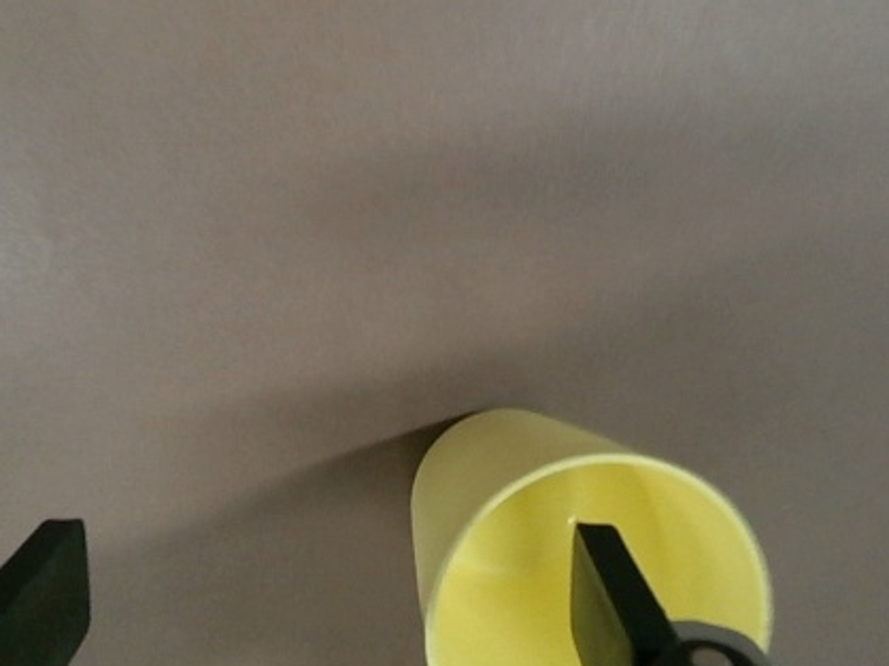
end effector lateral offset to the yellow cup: Right 0.036 meters
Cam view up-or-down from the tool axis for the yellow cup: Up
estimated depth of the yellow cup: 0.171 meters
